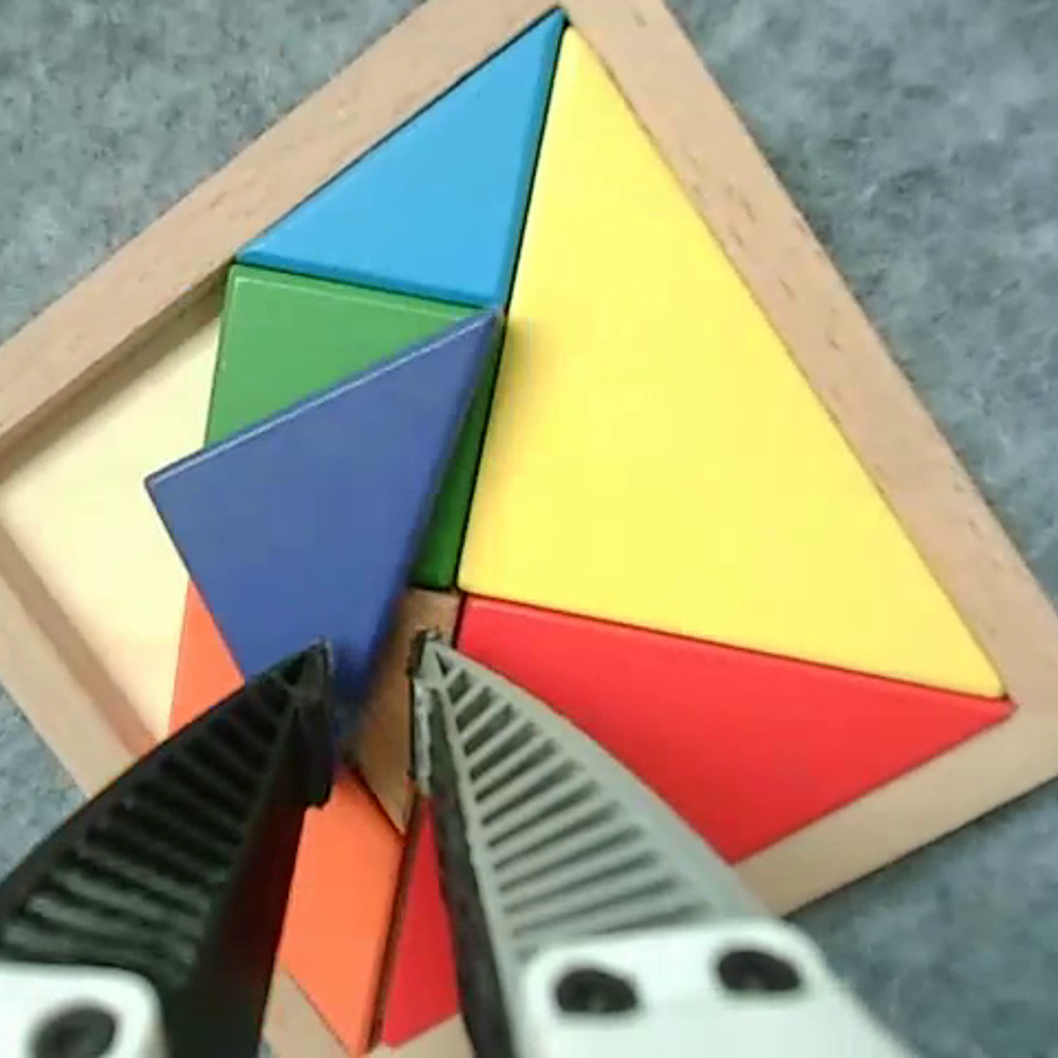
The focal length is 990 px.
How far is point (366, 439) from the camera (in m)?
0.117
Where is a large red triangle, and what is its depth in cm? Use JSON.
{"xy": [739, 719], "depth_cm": 12.6}
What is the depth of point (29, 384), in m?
0.133
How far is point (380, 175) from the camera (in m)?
0.121
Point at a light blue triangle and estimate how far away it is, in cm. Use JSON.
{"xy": [422, 188], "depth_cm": 12.0}
